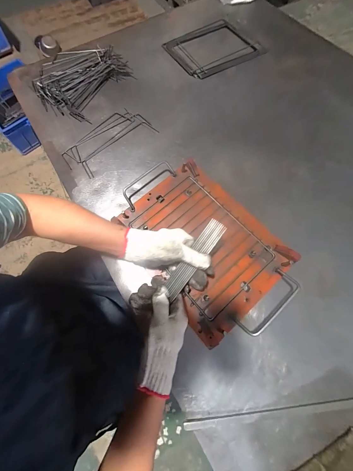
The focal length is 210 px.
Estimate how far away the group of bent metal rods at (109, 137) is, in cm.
57.6
